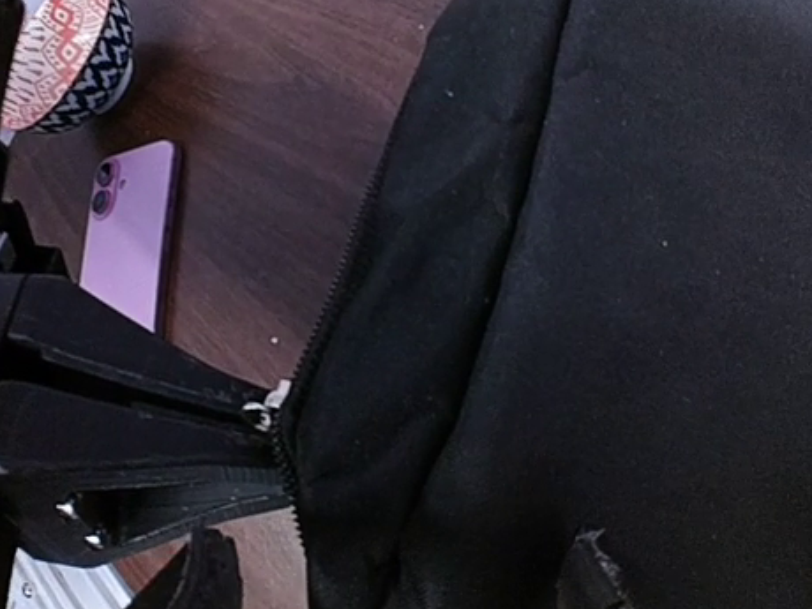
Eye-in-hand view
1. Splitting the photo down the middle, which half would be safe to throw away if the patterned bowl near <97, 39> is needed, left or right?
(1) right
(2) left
(1)
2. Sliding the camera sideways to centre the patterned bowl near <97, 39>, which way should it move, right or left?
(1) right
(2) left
(2)
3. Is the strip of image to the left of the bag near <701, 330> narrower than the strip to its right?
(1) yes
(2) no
(2)
